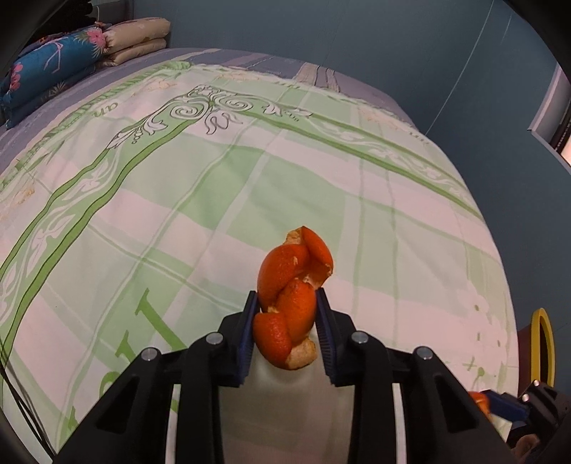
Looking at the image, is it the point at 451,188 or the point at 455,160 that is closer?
the point at 451,188

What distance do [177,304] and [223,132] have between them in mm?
228

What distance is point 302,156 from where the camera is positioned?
26.4 centimetres

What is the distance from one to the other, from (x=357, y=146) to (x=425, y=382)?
34.1 cm

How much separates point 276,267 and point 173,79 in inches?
21.92

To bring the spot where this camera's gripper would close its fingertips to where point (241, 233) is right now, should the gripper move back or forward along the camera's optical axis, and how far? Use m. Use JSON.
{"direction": "forward", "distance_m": 0.051}

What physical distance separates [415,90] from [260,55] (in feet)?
3.380

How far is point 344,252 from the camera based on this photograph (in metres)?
0.193

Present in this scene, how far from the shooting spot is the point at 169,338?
0.116 m

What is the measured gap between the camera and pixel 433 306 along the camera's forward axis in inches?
6.98

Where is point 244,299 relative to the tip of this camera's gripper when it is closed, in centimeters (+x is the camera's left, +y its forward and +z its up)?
(2.8, 1.9, -0.5)

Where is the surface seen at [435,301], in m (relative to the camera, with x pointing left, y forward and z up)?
(-0.156, 0.182, -0.061)

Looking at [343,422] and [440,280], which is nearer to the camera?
[343,422]

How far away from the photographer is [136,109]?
0.267 meters

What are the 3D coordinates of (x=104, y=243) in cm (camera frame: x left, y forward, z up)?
(15.5, 14.1, -0.1)

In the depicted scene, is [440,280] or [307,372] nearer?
[307,372]

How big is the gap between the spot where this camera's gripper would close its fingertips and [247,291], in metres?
0.036

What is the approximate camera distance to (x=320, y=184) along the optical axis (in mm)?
240

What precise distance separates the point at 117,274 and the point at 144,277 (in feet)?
0.084

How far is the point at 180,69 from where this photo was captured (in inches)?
16.87

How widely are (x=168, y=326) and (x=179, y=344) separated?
14 millimetres

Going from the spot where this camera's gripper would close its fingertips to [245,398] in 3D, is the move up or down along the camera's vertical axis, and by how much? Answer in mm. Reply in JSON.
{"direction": "down", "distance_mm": 59}

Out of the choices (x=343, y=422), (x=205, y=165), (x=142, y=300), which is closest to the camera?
(x=343, y=422)

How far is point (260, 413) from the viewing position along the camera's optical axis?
102 millimetres

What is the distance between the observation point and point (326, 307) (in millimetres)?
98

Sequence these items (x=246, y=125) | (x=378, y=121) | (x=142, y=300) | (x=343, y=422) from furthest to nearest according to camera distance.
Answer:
(x=378, y=121), (x=246, y=125), (x=142, y=300), (x=343, y=422)

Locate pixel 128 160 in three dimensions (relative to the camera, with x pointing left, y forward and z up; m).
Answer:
(0.186, 0.198, 0.098)
